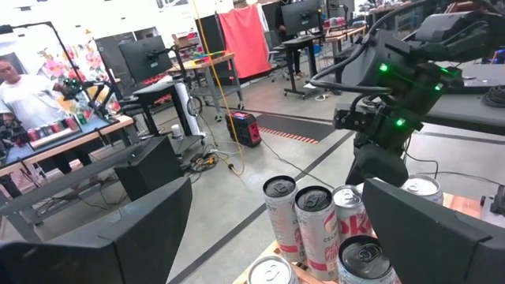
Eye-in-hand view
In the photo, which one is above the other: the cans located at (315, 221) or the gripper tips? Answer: The gripper tips
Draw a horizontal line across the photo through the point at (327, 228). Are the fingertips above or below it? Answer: Above
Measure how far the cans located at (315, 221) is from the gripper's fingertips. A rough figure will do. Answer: Approx. 10 inches
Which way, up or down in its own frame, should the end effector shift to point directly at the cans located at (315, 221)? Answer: Down
